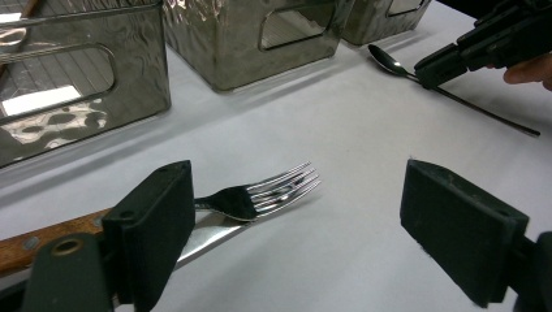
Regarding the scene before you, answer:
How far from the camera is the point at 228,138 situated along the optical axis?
20.0 cm

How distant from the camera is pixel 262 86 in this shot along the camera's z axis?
0.247m

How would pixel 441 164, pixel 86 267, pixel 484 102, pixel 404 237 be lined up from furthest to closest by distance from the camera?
pixel 484 102, pixel 441 164, pixel 404 237, pixel 86 267

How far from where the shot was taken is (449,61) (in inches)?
10.51

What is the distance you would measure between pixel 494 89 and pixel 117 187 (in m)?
0.389

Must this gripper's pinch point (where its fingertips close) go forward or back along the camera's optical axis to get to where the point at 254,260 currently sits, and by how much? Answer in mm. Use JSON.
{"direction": "forward", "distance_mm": 32}

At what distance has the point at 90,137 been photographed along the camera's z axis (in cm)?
17.6

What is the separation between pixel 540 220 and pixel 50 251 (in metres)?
0.276

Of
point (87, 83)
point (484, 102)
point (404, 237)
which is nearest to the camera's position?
point (404, 237)

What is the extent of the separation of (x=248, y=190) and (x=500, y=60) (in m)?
0.235

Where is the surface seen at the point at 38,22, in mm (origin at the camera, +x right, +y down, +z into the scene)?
(-103, -58, 121)

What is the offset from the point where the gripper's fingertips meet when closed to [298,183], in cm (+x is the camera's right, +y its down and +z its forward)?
(0.5, 1.0, 7.0)

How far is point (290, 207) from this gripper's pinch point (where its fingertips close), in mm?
62

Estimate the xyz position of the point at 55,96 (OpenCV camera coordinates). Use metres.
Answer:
(-0.149, -0.040, 0.189)

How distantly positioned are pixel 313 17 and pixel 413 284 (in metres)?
0.278

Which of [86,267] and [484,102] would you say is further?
[484,102]

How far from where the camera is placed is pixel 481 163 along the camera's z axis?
0.231 metres

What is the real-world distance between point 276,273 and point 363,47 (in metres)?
0.285

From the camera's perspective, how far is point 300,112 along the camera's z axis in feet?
0.764

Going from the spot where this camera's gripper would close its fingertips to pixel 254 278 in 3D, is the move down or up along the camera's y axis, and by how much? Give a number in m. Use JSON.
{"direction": "down", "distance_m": 0.053}

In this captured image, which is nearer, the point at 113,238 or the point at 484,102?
the point at 113,238

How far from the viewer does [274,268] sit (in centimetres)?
14.5

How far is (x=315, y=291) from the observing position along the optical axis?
0.141 metres

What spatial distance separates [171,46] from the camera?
0.259 metres

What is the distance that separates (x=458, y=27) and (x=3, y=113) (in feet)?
1.782

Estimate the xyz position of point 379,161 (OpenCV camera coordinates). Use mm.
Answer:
(77, 4, 211)

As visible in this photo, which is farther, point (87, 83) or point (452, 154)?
point (452, 154)
